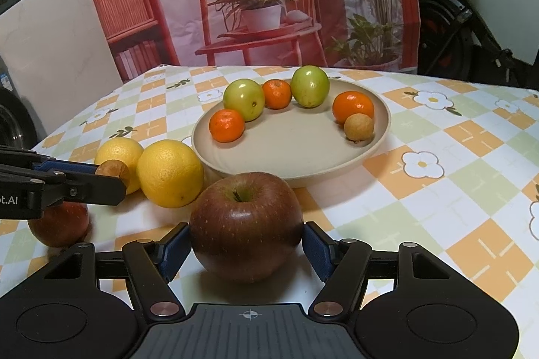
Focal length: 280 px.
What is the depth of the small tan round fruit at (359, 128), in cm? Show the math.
Real size ≈ 2.6 cm
Edges: (359, 113), (359, 142)
Size in the image = 142 − 113 = 29 px
Distance from the camera = focal length × real size ÷ size in the image = 280 × 2.6 ÷ 29 = 25.1 cm
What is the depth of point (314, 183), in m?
0.202
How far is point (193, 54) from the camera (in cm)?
87.8
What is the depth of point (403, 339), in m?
0.041
